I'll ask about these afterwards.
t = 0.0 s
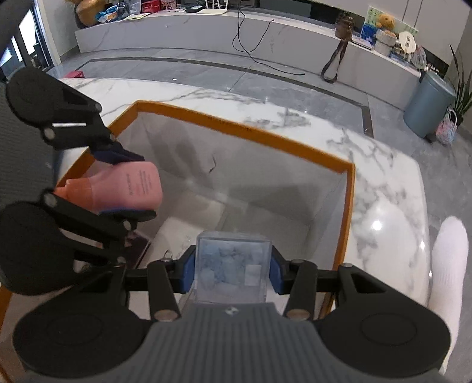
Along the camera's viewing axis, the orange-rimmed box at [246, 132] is 18.3 centimetres out.
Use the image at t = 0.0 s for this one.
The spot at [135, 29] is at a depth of 140.0 centimetres.
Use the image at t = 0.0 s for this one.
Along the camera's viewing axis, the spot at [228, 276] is 11.9 centimetres out.
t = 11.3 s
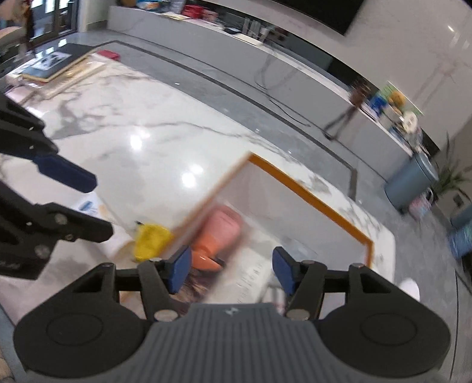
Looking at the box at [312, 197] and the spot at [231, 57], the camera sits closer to the box at [312, 197].
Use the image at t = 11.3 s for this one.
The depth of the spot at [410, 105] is 123.4 centimetres.
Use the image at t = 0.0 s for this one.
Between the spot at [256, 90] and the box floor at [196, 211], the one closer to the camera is the box floor at [196, 211].
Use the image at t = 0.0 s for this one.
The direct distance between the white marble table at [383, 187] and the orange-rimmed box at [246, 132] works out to 25.6 centimetres.
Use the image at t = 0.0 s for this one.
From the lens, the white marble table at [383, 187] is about 29.9 centimetres away.
